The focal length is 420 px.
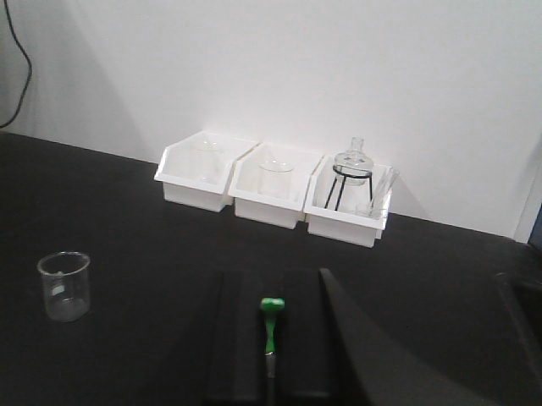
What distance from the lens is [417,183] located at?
0.96 m

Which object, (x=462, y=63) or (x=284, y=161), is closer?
(x=462, y=63)

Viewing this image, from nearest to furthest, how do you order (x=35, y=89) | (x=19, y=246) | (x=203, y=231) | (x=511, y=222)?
(x=19, y=246)
(x=203, y=231)
(x=511, y=222)
(x=35, y=89)

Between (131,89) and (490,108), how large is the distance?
0.84m

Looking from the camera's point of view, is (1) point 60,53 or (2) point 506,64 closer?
(2) point 506,64

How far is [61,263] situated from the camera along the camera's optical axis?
1.779 ft

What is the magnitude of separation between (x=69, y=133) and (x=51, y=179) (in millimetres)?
270

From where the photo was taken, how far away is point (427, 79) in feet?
2.89

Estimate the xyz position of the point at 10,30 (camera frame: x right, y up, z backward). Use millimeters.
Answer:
(-675, 417, -1093)

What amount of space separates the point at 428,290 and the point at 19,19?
116.4 cm

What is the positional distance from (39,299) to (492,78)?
0.89 metres

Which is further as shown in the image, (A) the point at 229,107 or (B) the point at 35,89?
(B) the point at 35,89

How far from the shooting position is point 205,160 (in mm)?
1009

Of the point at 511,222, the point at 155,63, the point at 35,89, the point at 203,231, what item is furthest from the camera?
the point at 35,89

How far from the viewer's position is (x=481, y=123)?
88.2cm

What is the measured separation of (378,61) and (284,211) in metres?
0.38

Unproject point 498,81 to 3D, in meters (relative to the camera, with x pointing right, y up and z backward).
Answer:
(0.458, 0.218, -0.849)

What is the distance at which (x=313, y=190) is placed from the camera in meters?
0.81

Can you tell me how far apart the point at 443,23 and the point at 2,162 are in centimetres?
103.1

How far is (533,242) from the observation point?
0.90 meters

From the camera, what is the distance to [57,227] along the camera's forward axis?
0.75 m

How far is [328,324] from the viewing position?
0.10 m

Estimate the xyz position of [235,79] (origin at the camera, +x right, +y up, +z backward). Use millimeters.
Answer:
(-84, 261, -991)
